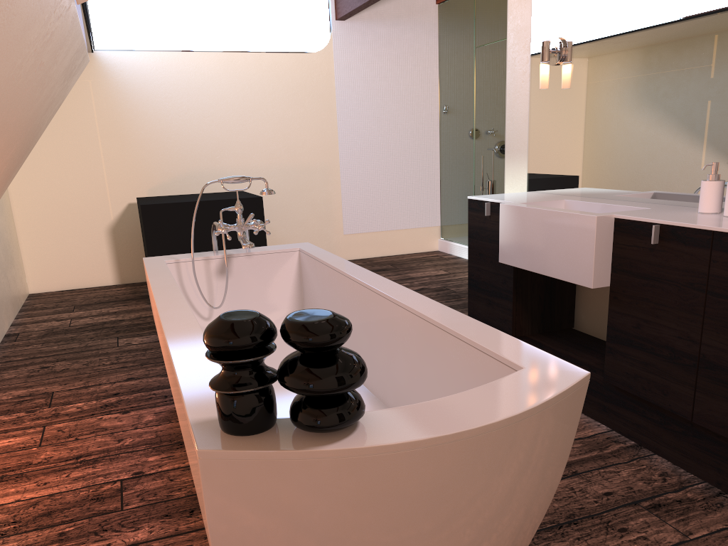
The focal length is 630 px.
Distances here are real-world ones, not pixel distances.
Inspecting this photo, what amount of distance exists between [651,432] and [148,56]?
15.8 ft

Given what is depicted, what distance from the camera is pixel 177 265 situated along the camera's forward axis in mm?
2845

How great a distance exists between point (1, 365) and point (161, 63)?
116 inches

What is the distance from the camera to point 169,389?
3074 millimetres

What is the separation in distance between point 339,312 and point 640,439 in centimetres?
124

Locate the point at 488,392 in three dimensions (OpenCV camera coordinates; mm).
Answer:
(241, 183, 1226)

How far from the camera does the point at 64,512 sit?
2071 mm

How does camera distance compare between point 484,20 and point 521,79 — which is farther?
point 484,20

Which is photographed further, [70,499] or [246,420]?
[70,499]

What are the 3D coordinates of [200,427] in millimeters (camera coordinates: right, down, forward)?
(-292, 231, 1123)

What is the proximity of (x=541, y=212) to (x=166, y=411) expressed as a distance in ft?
6.01

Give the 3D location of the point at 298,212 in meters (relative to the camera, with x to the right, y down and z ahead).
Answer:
(-0.62, -0.81, 5.98)

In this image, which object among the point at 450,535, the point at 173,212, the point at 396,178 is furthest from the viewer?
the point at 396,178

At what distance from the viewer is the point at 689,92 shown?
2.33 meters

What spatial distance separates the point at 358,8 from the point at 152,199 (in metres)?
2.34

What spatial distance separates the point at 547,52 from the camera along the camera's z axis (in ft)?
9.67

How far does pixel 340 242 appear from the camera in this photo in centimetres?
621

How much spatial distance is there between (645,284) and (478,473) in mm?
1329

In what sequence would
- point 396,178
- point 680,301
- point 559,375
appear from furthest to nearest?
point 396,178 > point 680,301 > point 559,375

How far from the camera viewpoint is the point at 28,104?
6.90ft

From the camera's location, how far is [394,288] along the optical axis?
6.91 feet

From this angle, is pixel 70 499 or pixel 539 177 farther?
pixel 539 177

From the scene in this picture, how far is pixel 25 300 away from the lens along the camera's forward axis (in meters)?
5.08
